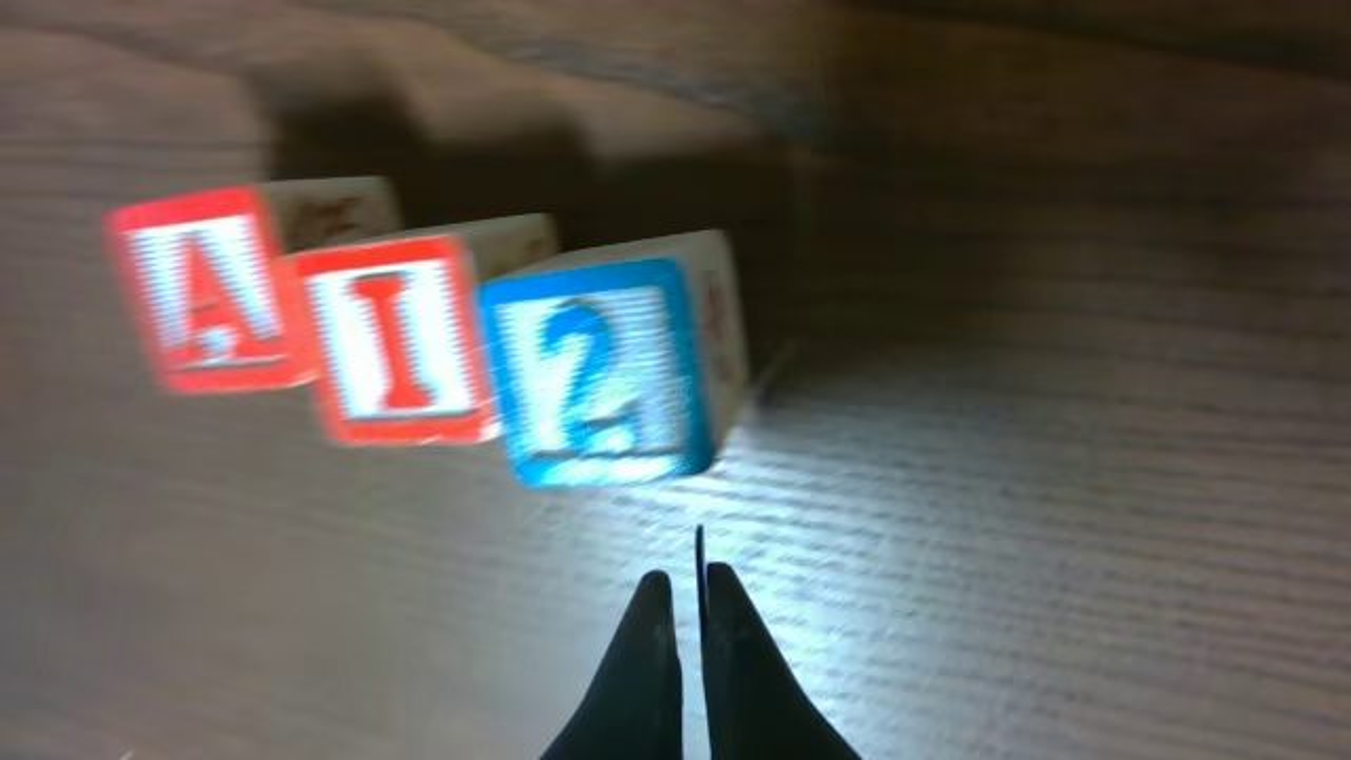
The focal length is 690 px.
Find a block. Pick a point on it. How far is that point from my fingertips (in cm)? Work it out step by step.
Where the fingertips would meet: pixel (667, 628), depth ~ 9.5 cm
Block: pixel (199, 243), depth ~ 10.1 cm
Forward = object depth - fingertip depth = 10.1 - 9.5 = 0.6 cm
Right of the fingertips ~ -6.9 cm
Down from the fingertips ~ -5.5 cm
Total distance = sqrt(forward**2 + right**2 + down**2) = sqrt(0.6**2 + (-6.9)**2 + (-5.5)**2) = 8.8 cm
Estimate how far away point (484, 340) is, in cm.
9.3
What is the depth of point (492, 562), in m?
0.143
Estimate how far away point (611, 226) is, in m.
0.115
